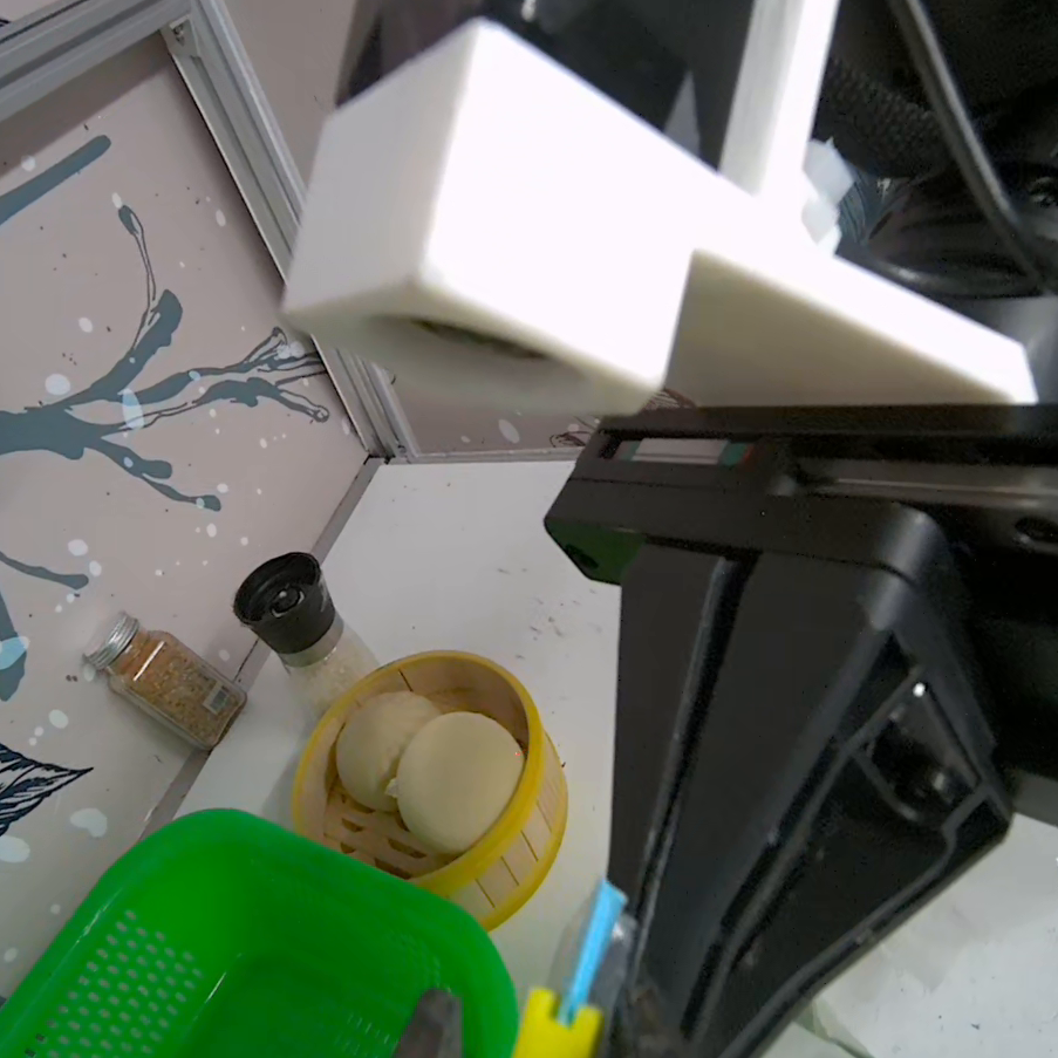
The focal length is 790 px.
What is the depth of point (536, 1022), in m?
0.09
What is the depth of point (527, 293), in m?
0.07
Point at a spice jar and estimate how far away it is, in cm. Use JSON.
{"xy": [150, 664], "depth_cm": 59.6}
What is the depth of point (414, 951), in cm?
40.2
